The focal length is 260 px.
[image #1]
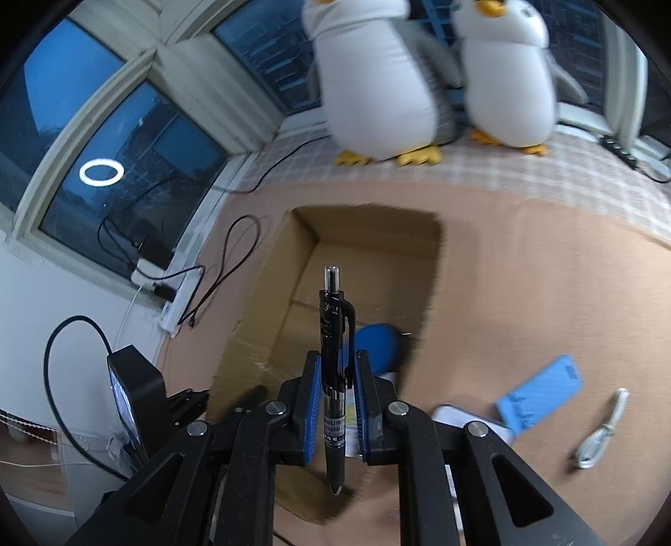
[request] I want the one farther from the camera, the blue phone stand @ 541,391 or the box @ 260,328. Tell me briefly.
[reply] That would be the box.
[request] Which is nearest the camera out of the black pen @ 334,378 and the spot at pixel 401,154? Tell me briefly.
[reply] It looks like the black pen @ 334,378 is nearer.
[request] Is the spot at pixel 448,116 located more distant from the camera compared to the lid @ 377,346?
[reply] yes
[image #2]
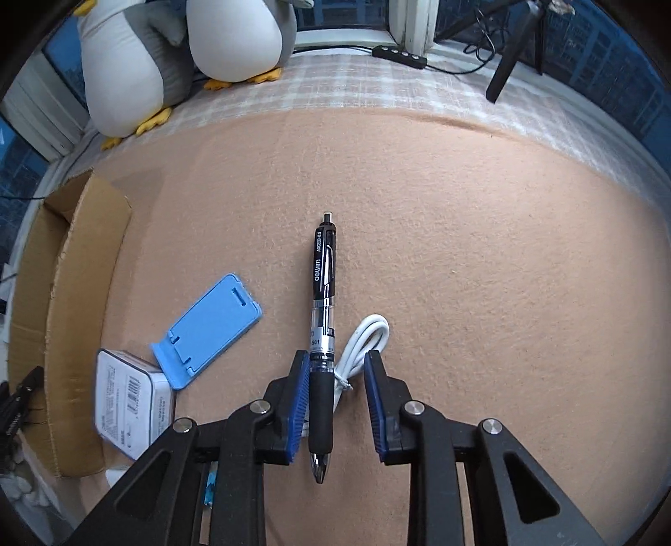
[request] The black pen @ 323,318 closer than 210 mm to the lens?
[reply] yes
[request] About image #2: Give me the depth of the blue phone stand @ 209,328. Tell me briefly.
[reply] 144 mm or so.
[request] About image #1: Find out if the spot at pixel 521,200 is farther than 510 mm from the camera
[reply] no
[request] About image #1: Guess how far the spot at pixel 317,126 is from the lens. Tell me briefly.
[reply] About 443 mm.
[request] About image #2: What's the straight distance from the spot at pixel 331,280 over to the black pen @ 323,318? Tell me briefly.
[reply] Roughly 21 mm.
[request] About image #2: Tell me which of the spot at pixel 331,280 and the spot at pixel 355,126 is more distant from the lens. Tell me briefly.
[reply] The spot at pixel 355,126 is more distant.
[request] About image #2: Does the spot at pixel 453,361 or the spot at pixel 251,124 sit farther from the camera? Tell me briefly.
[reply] I think the spot at pixel 251,124.
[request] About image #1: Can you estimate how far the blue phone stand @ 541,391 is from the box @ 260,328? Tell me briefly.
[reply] Just about 280 mm.
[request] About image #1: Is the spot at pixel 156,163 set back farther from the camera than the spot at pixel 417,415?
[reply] yes
